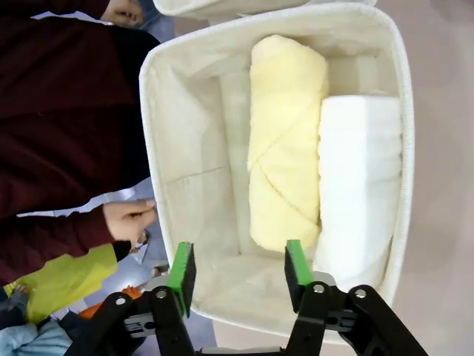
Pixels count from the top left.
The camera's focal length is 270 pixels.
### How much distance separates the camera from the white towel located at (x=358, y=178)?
The camera is 21.0 centimetres from the white towel located at (x=358, y=178).

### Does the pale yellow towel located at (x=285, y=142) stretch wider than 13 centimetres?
no

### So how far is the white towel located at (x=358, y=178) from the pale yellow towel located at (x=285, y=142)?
About 7.8 centimetres.

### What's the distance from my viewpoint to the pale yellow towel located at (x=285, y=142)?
Depth: 25.2 centimetres.

